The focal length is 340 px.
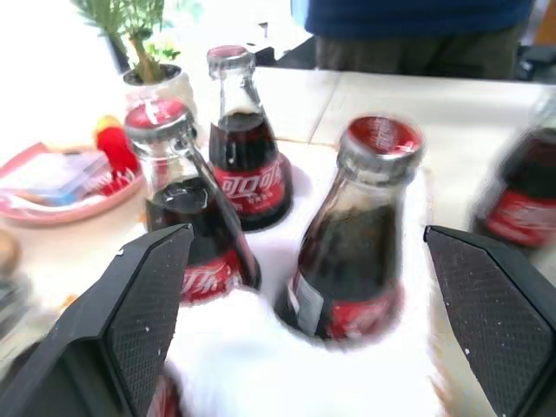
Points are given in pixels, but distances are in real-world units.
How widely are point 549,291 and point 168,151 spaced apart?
0.139m

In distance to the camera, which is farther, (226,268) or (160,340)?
(226,268)

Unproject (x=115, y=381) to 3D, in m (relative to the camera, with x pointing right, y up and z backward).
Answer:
(-0.029, -0.031, -0.061)

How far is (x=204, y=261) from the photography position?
17.6cm

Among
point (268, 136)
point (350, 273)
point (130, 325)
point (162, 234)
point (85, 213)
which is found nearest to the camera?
point (130, 325)

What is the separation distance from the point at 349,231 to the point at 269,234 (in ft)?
0.373

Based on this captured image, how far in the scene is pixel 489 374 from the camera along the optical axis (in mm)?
73

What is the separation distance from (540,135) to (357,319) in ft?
0.523

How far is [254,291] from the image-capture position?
0.186m

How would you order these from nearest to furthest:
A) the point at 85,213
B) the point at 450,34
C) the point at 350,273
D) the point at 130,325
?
the point at 130,325
the point at 350,273
the point at 85,213
the point at 450,34

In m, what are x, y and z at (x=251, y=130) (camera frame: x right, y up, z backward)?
(-0.018, 0.052, -0.228)

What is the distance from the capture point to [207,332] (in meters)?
0.168

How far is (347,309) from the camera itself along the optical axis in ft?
0.507

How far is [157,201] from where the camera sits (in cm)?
16.5

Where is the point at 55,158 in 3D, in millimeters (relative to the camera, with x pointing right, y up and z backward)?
(-282, 64, -429)

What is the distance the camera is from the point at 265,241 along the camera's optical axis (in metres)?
0.243

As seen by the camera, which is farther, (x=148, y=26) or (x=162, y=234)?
(x=148, y=26)

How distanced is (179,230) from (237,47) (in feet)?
0.511

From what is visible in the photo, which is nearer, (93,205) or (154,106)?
(154,106)

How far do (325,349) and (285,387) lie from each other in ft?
0.082

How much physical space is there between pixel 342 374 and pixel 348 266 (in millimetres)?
49

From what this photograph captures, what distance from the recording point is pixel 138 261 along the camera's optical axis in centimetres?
7.2

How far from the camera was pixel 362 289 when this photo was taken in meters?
0.150
